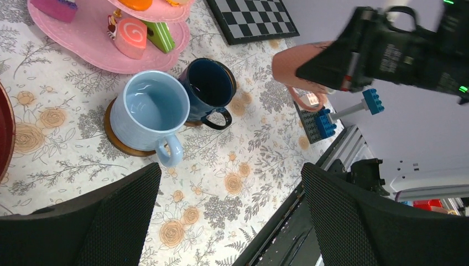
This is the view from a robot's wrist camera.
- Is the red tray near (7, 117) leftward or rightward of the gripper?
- Left.
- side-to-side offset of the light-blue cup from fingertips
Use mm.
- Left by 138 millimeters.
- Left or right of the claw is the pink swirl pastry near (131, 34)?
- Left.
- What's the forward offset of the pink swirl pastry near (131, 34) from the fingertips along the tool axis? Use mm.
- 298 millimeters.
